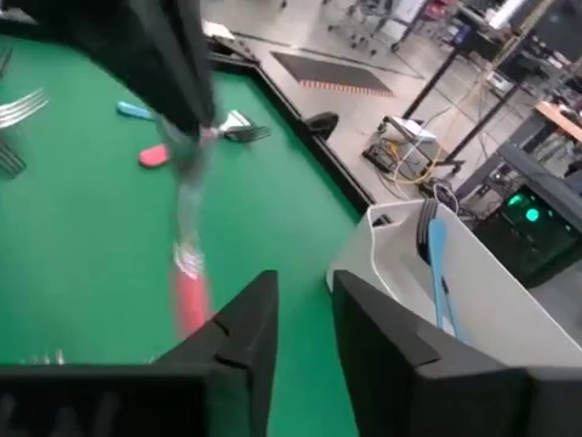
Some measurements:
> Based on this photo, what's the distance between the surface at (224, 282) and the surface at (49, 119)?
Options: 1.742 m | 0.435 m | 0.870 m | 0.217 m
0.217 m
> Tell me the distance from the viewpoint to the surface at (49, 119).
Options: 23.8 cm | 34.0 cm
34.0 cm
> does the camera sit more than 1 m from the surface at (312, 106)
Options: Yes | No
Yes
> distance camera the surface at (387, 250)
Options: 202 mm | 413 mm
413 mm
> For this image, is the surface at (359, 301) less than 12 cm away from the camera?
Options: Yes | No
Yes
